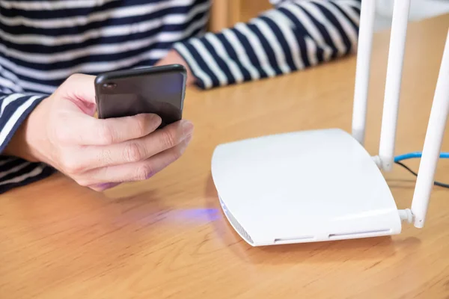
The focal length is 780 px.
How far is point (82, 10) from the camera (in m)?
0.957
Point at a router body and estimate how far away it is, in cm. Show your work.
Position in the image: (303, 188)
Opposite edges: (213, 178), (394, 202)
Size in the image = sqrt((394 - 213)^2 + (202 - 178)^2) = 183 px
Physical size ≈ 15.6 cm
Distance from the camera = focal length * physical size / size in the image = 780 * 15.6 / 183 = 66.5 cm
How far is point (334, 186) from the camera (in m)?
0.667
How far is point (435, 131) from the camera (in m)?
0.616
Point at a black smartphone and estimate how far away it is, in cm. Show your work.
Position in the image: (142, 93)
Opposite edges: (96, 95), (185, 90)
Size in the image = sqrt((185 - 96)^2 + (95 - 90)^2) = 89 px
Physical size ≈ 7.2 cm
Distance from the camera = focal length * physical size / size in the image = 780 * 7.2 / 89 = 63.1 cm
